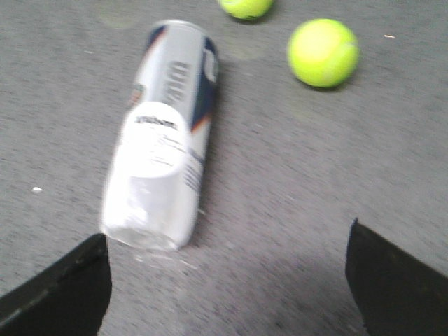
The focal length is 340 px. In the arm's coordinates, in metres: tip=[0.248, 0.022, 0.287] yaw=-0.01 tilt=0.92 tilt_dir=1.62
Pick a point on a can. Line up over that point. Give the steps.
Can: pixel (156, 171)
Going straight down, the gripper lands at: (249, 323)
Error right in the image ≈ -0.064 m
Error up in the image ≈ 0.098 m
Image right, in the arm's axes = (cos(yaw), sin(yaw)) = (cos(-0.01), sin(-0.01)) = (1.000, -0.010)
Image up, in the arm's axes = (-sin(yaw), cos(yaw)) = (0.010, 1.000)
Move = error right * image right + error up * image up = -0.064 * (1.000, -0.010) + 0.098 * (0.010, 1.000) = (-0.063, 0.099) m
New position = tip + move = (0.248, 0.022) + (-0.063, 0.099) = (0.185, 0.121) m
Distance to move = sqrt((-0.063)^2 + 0.099^2) = 0.117 m
Lined up already (within 0.02 m)? 0.117 >= 0.02, so no
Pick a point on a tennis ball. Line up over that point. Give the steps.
Tennis ball: pixel (323, 47)
Going straight down, the gripper lands at: (249, 323)
Error right in the image ≈ 0.084 m
Error up in the image ≈ 0.234 m
Image right, in the arm's axes = (cos(yaw), sin(yaw)) = (cos(-0.01), sin(-0.01)) = (1.000, -0.010)
Image up, in the arm's axes = (-sin(yaw), cos(yaw)) = (0.010, 1.000)
Move = error right * image right + error up * image up = 0.084 * (1.000, -0.010) + 0.234 * (0.010, 1.000) = (0.086, 0.233) m
New position = tip + move = (0.248, 0.022) + (0.086, 0.233) = (0.334, 0.255) m
Distance to move = sqrt(0.086^2 + 0.233^2) = 0.248 m
Lined up already (within 0.02 m)? 0.248 >= 0.02, so no
